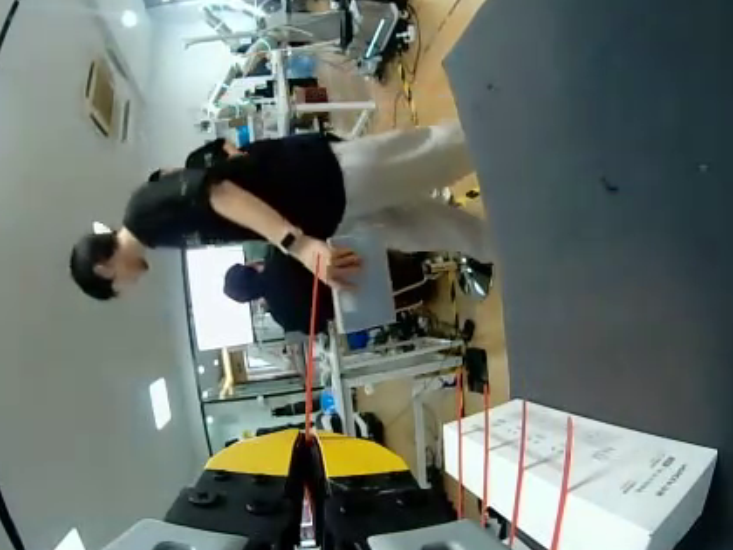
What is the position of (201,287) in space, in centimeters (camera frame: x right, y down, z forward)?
(-97.3, 7.4, 202.8)

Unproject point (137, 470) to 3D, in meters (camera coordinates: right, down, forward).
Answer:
(-2.277, 2.061, 2.858)

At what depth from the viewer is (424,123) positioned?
2.085m

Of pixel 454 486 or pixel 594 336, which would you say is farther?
pixel 454 486

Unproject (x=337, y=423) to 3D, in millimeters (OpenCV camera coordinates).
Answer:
(-130, 764, 1788)

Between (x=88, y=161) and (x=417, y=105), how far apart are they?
115.32 inches

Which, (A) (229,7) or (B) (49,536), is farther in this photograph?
(A) (229,7)

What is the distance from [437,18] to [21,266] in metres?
2.964

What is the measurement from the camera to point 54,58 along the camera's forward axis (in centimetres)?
176.2

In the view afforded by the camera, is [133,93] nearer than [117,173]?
No

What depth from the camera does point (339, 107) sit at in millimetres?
2714

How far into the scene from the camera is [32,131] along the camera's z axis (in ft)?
5.379

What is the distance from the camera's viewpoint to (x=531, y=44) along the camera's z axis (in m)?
0.299

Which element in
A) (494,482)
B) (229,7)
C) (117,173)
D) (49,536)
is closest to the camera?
(494,482)

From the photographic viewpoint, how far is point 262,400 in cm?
552.3

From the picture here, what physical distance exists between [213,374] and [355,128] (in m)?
4.450

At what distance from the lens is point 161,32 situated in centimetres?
405.8

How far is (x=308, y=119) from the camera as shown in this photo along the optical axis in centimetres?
398.4

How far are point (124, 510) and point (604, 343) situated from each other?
3792mm

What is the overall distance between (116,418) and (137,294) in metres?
1.590

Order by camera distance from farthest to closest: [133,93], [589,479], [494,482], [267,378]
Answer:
[267,378]
[133,93]
[494,482]
[589,479]

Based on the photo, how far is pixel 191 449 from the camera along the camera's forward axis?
4.821 metres

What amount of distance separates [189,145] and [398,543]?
5.047 meters
